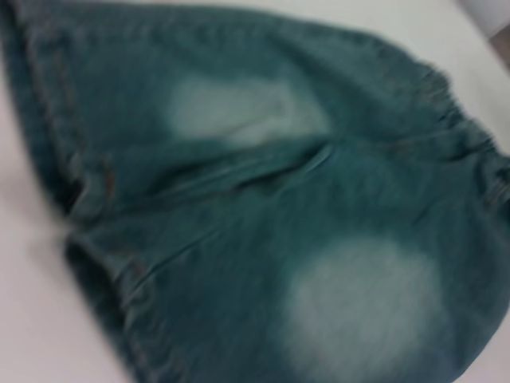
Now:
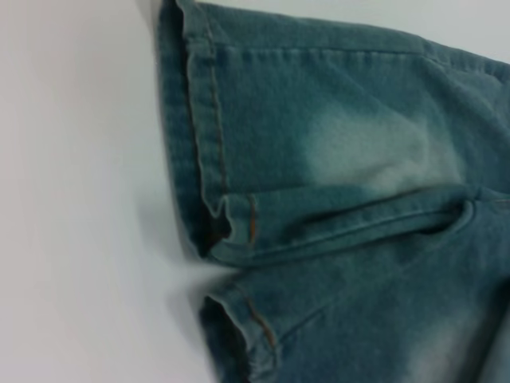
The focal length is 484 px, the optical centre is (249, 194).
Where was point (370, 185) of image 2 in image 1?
[232, 139]
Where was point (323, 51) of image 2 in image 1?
[173, 29]
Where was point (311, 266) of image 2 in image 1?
[177, 210]
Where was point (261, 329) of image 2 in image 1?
[127, 265]
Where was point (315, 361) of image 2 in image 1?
[193, 292]
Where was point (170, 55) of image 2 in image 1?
[12, 42]
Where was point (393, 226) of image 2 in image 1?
[256, 169]
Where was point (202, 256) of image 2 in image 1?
[66, 215]
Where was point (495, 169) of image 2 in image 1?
[359, 118]
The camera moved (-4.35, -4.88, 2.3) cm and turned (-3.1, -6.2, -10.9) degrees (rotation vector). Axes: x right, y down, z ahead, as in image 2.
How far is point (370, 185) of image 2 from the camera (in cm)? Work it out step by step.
Same point in image 1: (232, 139)
Lens distortion: small
Without the rotation = (232, 139) rotated by (3.1, 6.2, 10.9) degrees = (298, 115)
Shift in x = 298 - 370 = -72 px
Pixels from centre = 298 - 249 = 49 px
Depth = (focal length · move right - pixels from centre · move ahead) / shift = (484 · (-4.35) - 49 · 2.3) / (-72) = (-2105.4 - 112.7) / (-72) = -2218.1 / (-72) = 30.8 cm
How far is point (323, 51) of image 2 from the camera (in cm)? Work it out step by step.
Same point in image 1: (173, 29)
Lens distortion: small
Without the rotation = (173, 29) rotated by (3.1, 6.2, 10.9) degrees = (260, -6)
Shift in x = 260 - 323 = -63 px
Pixels from centre = 260 - 249 = 11 px
Depth = (focal length · move right - pixels from centre · move ahead) / shift = (484 · (-4.35) - 11 · 2.3) / (-63) = (-2105.4 - 25.3) / (-63) = -2130.7 / (-63) = 33.8 cm
